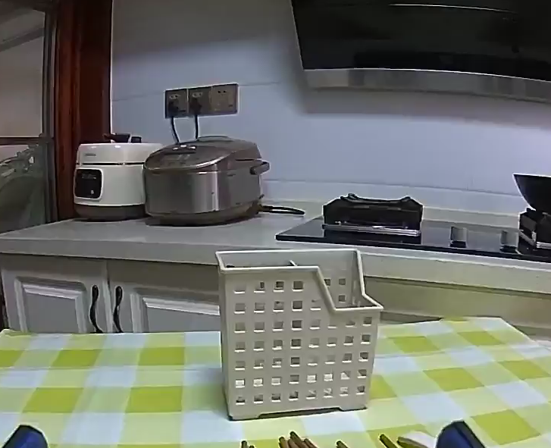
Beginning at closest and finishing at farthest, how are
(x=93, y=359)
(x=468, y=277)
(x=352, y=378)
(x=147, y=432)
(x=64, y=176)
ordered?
(x=147, y=432), (x=352, y=378), (x=93, y=359), (x=468, y=277), (x=64, y=176)

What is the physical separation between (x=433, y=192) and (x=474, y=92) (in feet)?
1.028

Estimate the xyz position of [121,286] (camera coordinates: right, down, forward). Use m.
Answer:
(-0.328, 0.128, 0.955)

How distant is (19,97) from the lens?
1.348m

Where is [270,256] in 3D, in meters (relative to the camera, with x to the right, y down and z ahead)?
(-0.005, 0.033, 0.476)

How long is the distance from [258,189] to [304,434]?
90.5cm

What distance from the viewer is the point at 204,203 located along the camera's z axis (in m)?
1.103

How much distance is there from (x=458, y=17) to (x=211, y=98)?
2.621 ft

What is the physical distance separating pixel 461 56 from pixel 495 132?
25.0 cm

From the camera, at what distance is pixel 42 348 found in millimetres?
568

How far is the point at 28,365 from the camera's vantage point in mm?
509

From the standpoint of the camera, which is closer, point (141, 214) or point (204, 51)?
point (141, 214)

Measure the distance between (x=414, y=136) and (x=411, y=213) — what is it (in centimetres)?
41.0

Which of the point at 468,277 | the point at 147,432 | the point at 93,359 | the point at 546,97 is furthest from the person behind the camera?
the point at 546,97

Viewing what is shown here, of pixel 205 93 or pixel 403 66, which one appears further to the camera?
pixel 205 93

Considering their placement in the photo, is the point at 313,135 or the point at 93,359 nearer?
the point at 93,359

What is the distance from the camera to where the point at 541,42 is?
99.2 centimetres

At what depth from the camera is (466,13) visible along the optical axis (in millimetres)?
1019

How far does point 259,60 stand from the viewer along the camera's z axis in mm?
1403

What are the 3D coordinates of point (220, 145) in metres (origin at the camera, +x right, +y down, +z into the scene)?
(-0.132, -0.195, 1.147)

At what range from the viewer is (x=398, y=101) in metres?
1.289

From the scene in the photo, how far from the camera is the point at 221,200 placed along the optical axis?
112.6 cm

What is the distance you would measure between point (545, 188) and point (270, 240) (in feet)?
1.949
